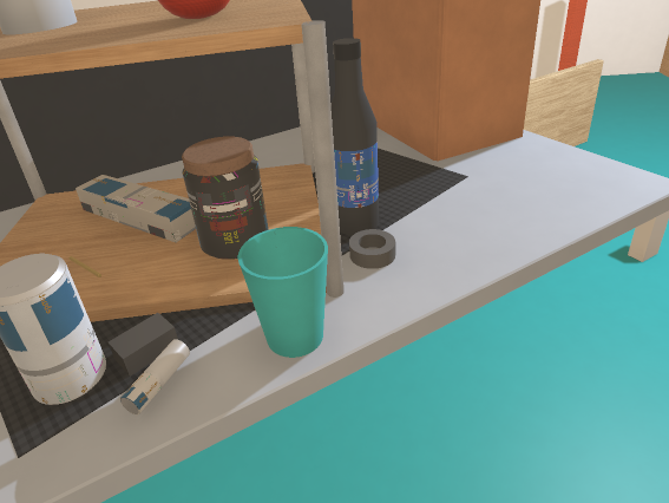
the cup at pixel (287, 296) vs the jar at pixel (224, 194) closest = cup
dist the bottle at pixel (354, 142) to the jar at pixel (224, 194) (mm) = 158
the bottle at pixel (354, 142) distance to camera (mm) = 552
